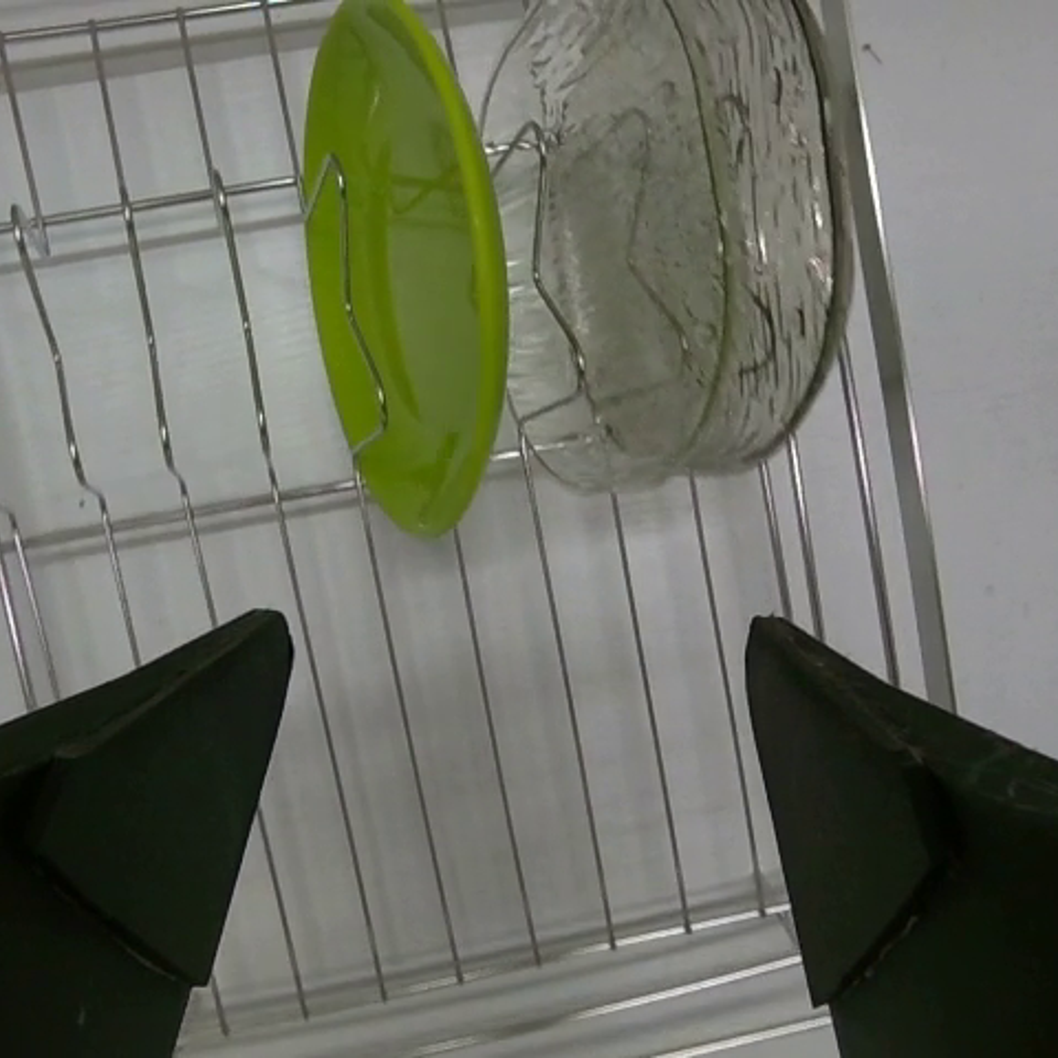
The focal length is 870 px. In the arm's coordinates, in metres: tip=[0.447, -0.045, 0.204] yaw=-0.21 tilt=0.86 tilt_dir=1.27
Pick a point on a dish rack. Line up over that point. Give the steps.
Dish rack: at (512, 805)
Where the gripper would land: (482, 567)
Error right in the picture ≈ 0.012 m
Error up in the picture ≈ -0.096 m
Picture right, in the arm's axes = (cos(yaw), sin(yaw)) = (cos(-0.21), sin(-0.21)) = (0.978, -0.208)
Picture up, in the arm's axes = (-sin(yaw), cos(yaw)) = (0.208, 0.978)
Move = error right × picture right + error up × picture up = 0.012 × (0.978, -0.208) + (-0.096) × (0.208, 0.978) = (-0.008, -0.096) m
Goal = tip + move = (0.447, -0.045) + (-0.008, -0.096) = (0.439, -0.141) m
Distance to move = √((-0.008)² + (-0.096)²) = 0.096 m
Lined up to begin with (within 0.02 m)? 0.096 ≥ 0.02, so no
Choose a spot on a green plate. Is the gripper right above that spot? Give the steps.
Green plate: at (391, 115)
Where the gripper would land: (482, 567)
Error right in the picture ≈ -0.027 m
Error up in the picture ≈ 0.123 m
Picture right, in the arm's axes = (cos(yaw), sin(yaw)) = (cos(-0.21), sin(-0.21)) = (0.978, -0.208)
Picture up, in the arm's axes = (-sin(yaw), cos(yaw)) = (0.208, 0.978)
Move = error right × picture right + error up × picture up = -0.027 × (0.978, -0.208) + 0.123 × (0.208, 0.978) = (-0.001, 0.126) m
Goal = tip + move = (0.447, -0.045) + (-0.001, 0.126) = (0.446, 0.081) m
Distance to move = √((-0.001)² + 0.126²) = 0.126 m
Lined up (within 0.02 m)? 0.126 ≥ 0.02, so no
